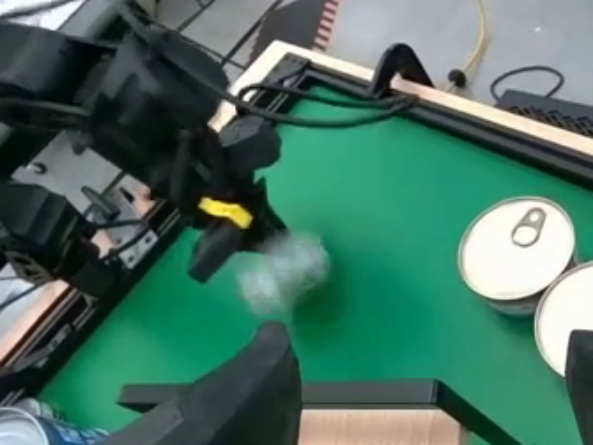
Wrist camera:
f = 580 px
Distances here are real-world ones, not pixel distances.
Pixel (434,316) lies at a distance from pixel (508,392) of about 9.4 cm.
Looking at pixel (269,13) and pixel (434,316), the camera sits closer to pixel (434,316).
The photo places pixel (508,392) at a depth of 38.0 cm.
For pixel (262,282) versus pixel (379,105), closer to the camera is pixel (262,282).
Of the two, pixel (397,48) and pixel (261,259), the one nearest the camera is pixel (261,259).
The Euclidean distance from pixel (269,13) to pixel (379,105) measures 272.8 cm.
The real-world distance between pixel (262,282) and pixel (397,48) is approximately 30.2 cm.
